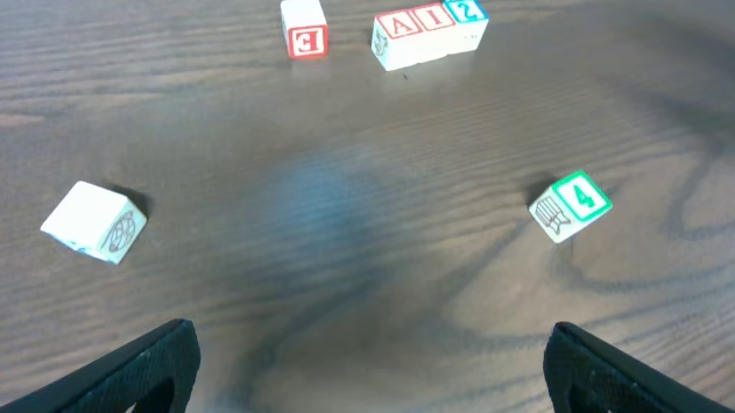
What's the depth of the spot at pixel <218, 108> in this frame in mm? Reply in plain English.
Measured from the camera, the spot at pixel <218, 108> is 271 mm away.

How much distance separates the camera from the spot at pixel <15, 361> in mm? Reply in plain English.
The camera sees the spot at pixel <15, 361> at a depth of 187 mm.

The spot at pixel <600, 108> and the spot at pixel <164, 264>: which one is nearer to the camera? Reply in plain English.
Of the spot at pixel <600, 108> and the spot at pixel <164, 264>, the lower depth value goes to the spot at pixel <164, 264>.

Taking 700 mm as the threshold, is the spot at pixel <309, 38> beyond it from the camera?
no

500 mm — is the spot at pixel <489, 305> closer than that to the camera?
yes

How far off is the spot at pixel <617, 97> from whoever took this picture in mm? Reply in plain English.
From the lens, the spot at pixel <617, 97> is about 318 mm away.

